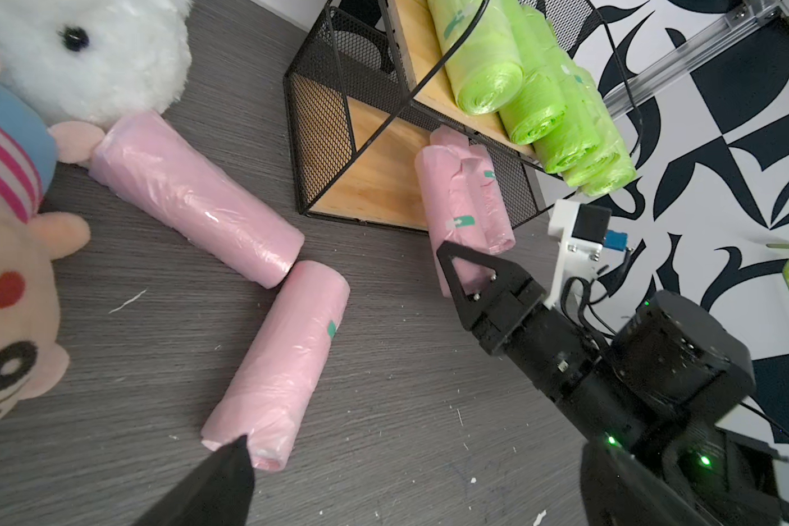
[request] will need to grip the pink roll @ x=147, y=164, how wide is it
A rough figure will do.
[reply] About 5 centimetres.
